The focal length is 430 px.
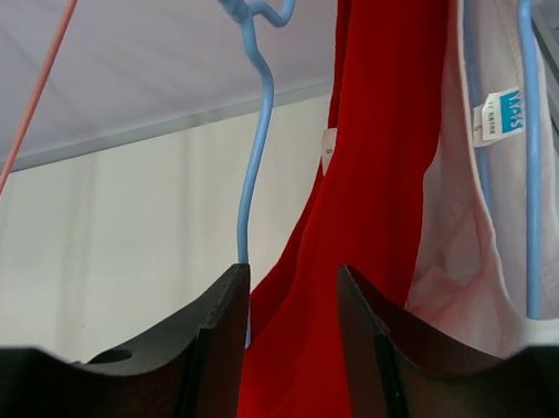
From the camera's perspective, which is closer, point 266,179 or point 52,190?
point 266,179

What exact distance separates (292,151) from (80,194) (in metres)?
0.338

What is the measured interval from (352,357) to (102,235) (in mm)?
600

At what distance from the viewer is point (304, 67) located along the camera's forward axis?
61.2 centimetres

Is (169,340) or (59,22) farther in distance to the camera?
(59,22)

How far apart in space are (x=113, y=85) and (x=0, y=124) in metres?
0.203

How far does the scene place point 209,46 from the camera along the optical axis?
560 millimetres

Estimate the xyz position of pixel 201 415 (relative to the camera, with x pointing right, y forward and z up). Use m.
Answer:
(-0.014, 0.076, -0.037)

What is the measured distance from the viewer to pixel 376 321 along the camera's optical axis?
0.091 m

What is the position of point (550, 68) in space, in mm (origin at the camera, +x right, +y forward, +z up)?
(335, 519, 173)

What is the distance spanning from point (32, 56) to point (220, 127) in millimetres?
253

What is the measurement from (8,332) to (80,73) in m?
0.379

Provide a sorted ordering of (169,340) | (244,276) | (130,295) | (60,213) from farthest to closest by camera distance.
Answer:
1. (60,213)
2. (130,295)
3. (244,276)
4. (169,340)

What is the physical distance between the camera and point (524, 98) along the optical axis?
0.186 m

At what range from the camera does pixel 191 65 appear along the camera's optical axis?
0.589 meters

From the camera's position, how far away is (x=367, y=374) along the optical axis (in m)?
0.087

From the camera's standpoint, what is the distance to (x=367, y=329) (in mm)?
90

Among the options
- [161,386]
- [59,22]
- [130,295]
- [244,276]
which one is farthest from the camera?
[130,295]

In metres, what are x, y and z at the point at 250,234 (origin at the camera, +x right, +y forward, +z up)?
(-0.039, 0.581, -0.034)

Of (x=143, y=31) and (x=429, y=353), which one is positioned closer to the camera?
(x=429, y=353)

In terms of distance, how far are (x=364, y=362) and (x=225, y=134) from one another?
58.2cm

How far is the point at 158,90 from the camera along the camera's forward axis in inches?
24.84

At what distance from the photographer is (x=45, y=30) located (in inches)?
20.21
